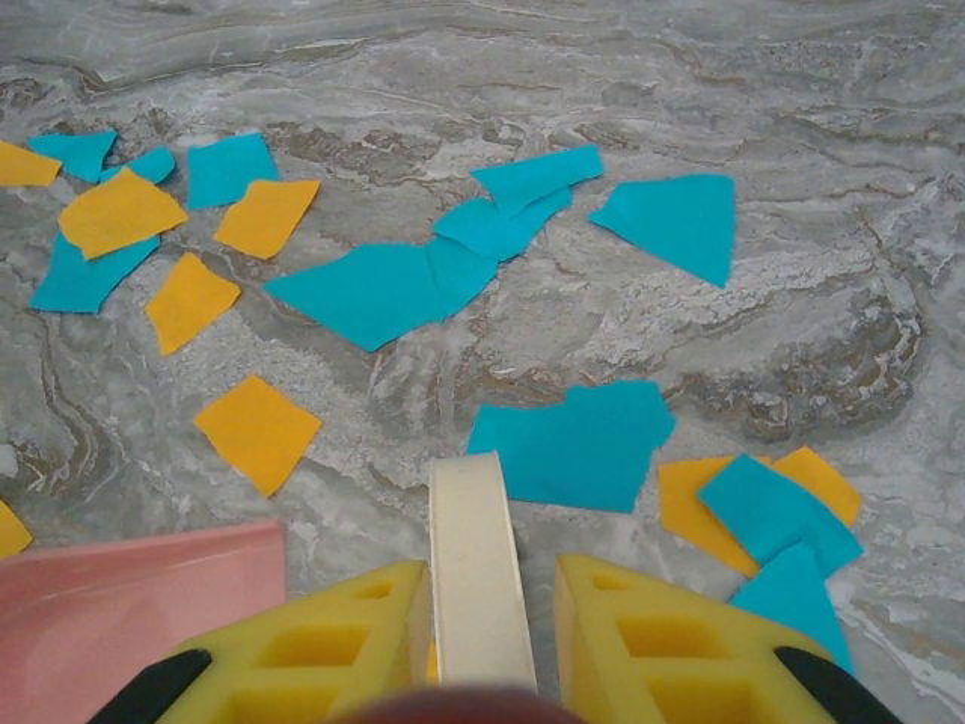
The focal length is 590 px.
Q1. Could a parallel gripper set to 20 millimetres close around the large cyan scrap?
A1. No.

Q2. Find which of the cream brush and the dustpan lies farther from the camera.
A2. The dustpan.

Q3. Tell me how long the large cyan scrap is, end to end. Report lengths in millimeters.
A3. 86 millimetres.

